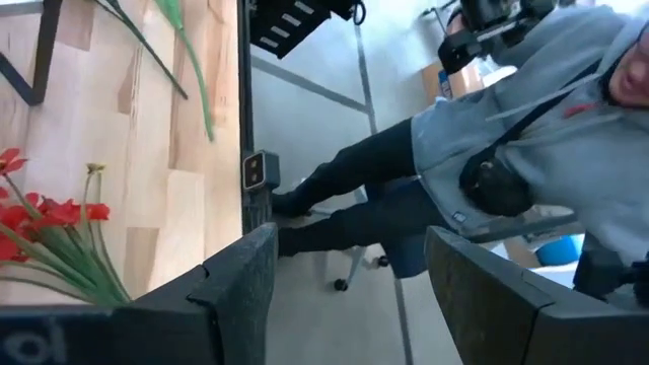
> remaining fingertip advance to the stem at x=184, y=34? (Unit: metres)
0.39 m.
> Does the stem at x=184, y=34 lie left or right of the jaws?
Left.
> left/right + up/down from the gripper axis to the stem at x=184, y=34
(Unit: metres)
Left by 0.20 m; up by 0.10 m.
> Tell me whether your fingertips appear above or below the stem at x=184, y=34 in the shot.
Below.
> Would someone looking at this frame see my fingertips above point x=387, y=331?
Yes.
